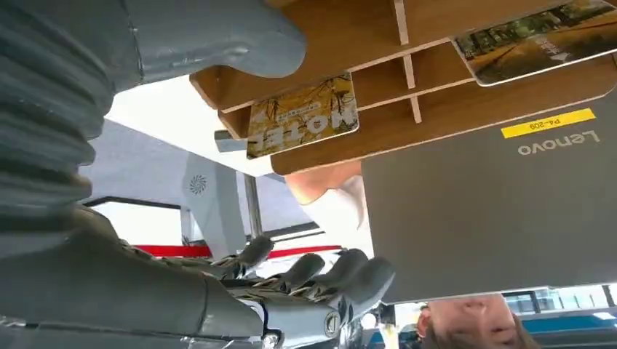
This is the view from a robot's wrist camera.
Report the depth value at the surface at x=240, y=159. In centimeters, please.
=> The surface at x=240, y=159 sits about 59.9 cm away.
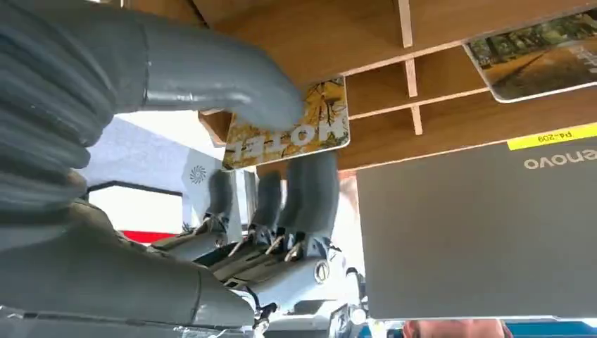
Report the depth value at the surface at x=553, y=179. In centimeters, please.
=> The surface at x=553, y=179 sits about 24.4 cm away.
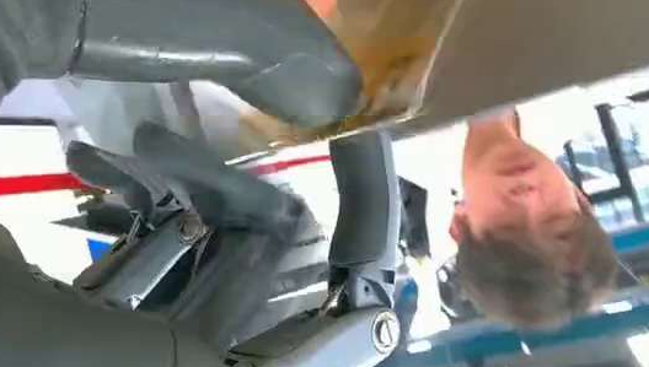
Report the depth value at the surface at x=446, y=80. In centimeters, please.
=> The surface at x=446, y=80 sits about 31.3 cm away.
